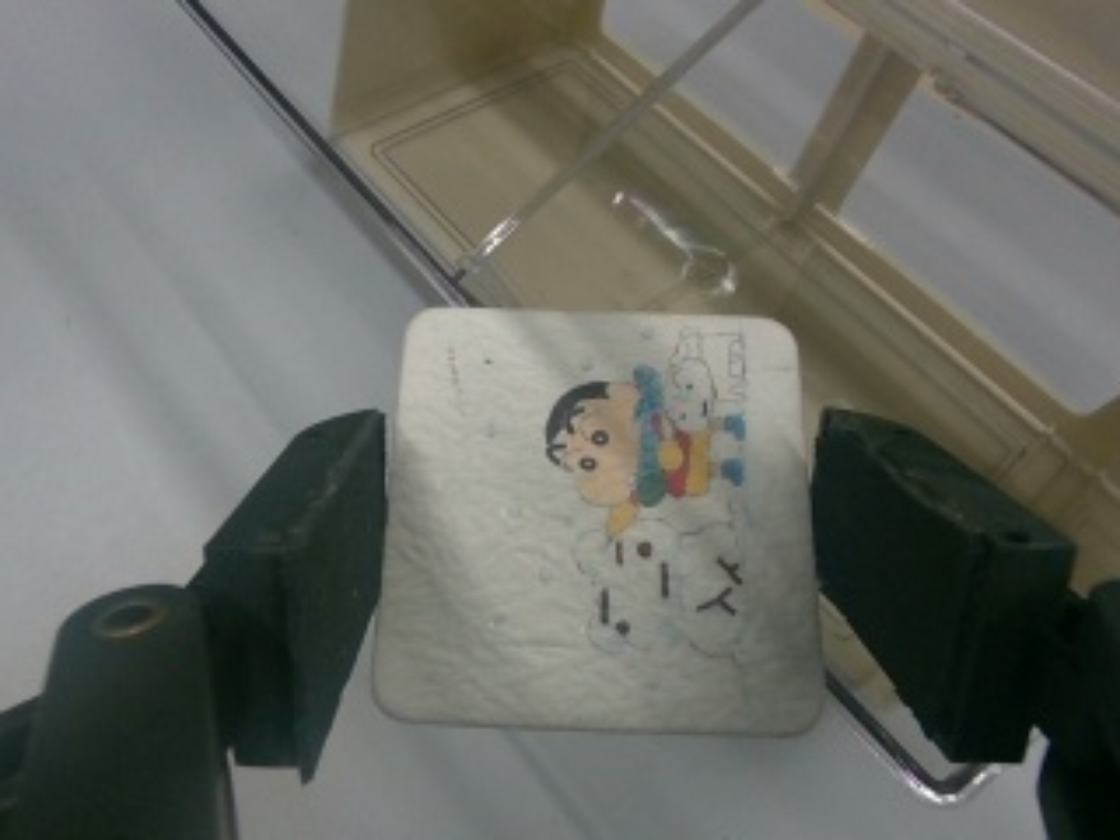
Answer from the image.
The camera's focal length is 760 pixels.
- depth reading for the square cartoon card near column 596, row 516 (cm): 8.7
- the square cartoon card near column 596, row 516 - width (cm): 4.9
